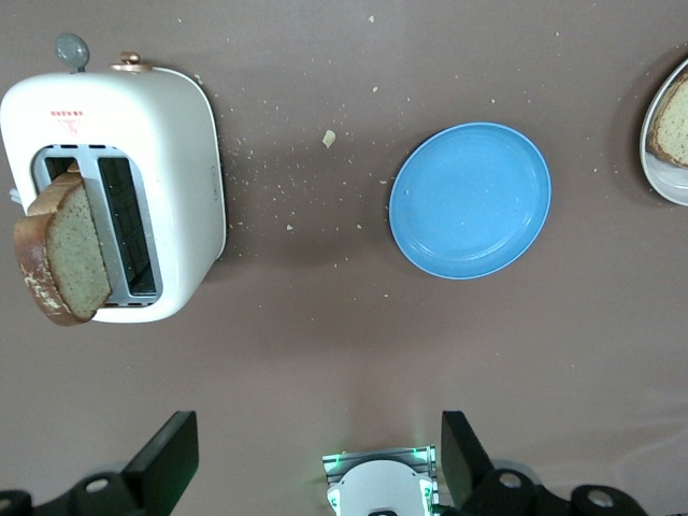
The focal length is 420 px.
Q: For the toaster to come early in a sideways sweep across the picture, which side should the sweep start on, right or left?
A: left
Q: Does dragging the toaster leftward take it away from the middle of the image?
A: yes
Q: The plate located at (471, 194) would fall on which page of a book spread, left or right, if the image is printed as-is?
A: right
